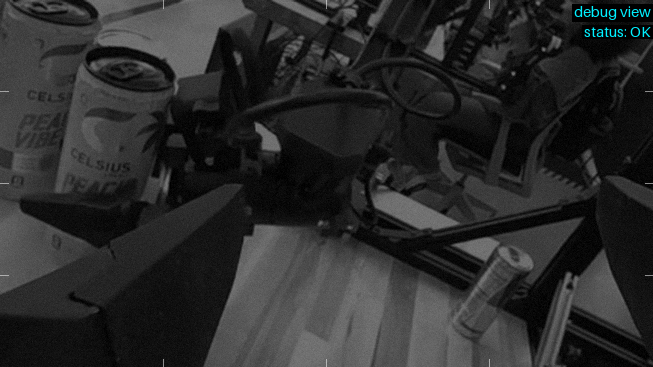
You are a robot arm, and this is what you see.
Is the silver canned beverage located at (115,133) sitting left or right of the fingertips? Left.
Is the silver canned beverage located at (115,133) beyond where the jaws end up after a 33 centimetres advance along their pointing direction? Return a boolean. False
